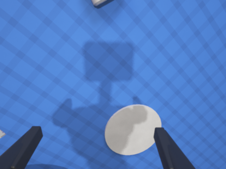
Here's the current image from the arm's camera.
Q: Find the distance between point x=159, y=105 and the camera.
A) 108 mm
B) 50 mm
C) 23 mm
D) 234 mm
A: D)
Q: Camera-to-coaster at pixel x=132, y=129 range?
A) 235 mm
B) 124 mm
A: A)
Q: How much distance separates the camera from point x=111, y=94?
A) 583 mm
B) 127 mm
C) 351 mm
D) 212 mm
A: D)
Q: Report the depth value at point x=150, y=2.
A) 372 mm
B) 181 mm
C) 766 mm
A: B)
Q: I'm trying to tell which is farther from the camera, point x=75, y=110 or point x=21, y=65.
A) point x=21, y=65
B) point x=75, y=110
A: B)
Q: how far between the coaster at pixel x=132, y=129 and point x=166, y=49
A) 127 mm
B) 208 mm
A: A)
